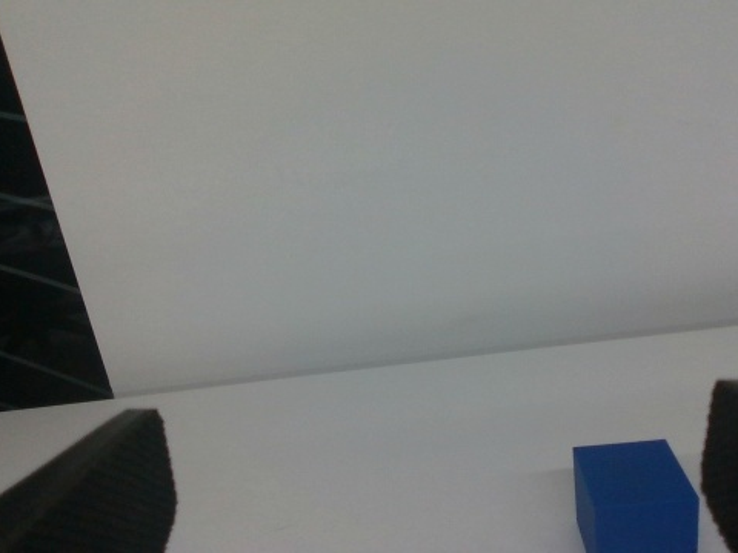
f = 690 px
Verify: the spot at pixel (346,489) has smaller depth from the camera than the blue cube at pixel (634,492).
=> No
What's the range from the camera to the spot at pixel (515,237)? Roughly is fine.
=> About 61 centimetres
The spot at pixel (48,82) to the blue cube at pixel (634,492), how far? Roughly is fine.
=> About 52 centimetres
